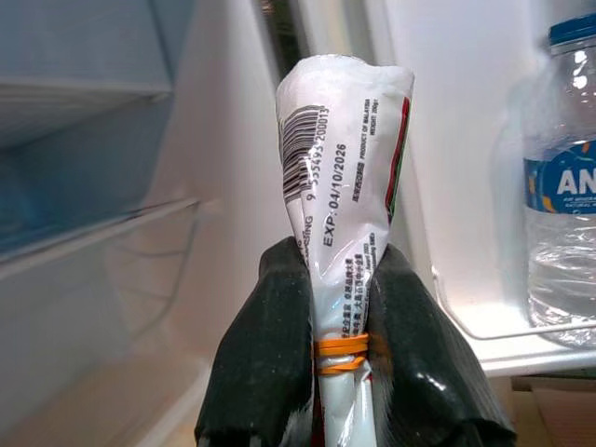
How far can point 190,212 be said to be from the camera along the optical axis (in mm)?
367

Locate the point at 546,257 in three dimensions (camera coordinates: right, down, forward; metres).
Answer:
(0.160, 0.023, 0.246)

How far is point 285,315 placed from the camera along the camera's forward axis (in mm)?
64

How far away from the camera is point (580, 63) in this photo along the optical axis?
20.7cm

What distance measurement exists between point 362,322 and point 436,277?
9.87 inches

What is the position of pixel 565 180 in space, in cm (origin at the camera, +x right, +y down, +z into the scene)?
(15.6, -2.5, 22.2)

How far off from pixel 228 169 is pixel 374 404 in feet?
0.964

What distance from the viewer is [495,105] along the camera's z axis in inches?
10.26

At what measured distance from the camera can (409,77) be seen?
89mm

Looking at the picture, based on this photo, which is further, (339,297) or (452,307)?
(452,307)

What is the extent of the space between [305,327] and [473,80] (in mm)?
258

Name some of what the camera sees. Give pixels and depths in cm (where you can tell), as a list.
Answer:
- white printed plastic packet (345, 177): 8.0 cm
- orange rubber band (340, 352)

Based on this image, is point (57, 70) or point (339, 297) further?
point (57, 70)

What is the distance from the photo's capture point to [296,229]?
81mm

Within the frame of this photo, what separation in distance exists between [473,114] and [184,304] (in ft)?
1.077

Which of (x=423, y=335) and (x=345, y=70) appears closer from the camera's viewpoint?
(x=423, y=335)

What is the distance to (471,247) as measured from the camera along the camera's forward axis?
0.294 metres

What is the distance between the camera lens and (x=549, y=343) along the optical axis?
0.260 m
